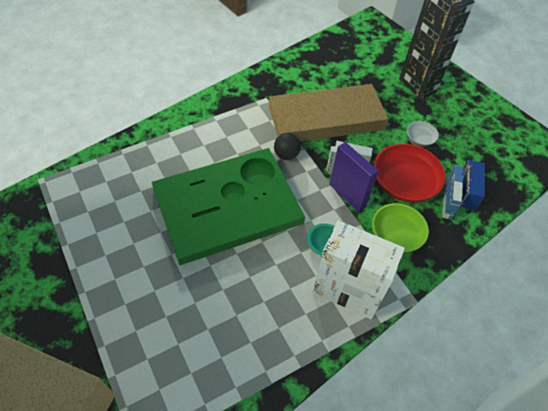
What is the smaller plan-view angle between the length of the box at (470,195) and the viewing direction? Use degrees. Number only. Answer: 10
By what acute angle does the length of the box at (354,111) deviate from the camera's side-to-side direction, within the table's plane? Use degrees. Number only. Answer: 12
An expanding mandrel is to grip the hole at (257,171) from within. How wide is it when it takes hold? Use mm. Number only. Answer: 53
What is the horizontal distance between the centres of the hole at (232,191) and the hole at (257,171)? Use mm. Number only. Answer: 52
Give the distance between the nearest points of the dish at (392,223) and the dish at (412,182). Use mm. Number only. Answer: 15
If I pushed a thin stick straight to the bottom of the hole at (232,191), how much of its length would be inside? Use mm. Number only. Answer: 8
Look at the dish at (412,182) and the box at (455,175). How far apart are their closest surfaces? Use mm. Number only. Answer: 5
